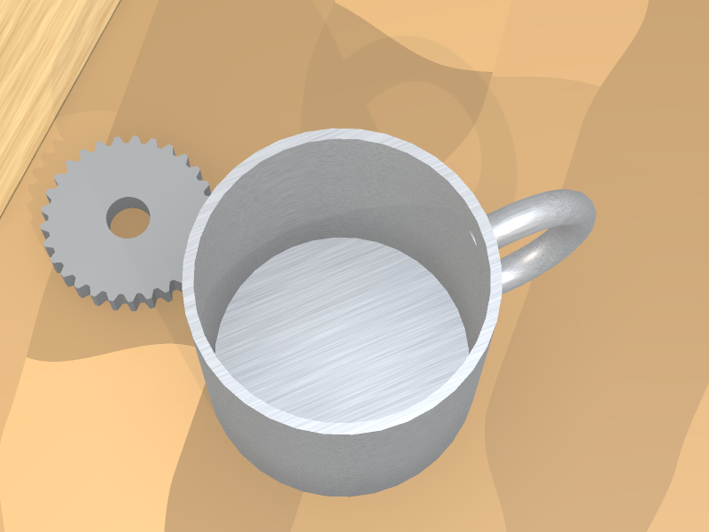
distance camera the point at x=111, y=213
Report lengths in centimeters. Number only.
57.5
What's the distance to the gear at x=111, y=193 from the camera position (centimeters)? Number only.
57.1
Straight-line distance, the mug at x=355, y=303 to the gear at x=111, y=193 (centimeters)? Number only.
8.3
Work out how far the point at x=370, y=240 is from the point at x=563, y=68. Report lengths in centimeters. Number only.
8.6
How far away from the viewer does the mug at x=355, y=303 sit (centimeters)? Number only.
56.8
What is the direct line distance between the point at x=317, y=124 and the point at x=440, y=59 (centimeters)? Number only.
4.5
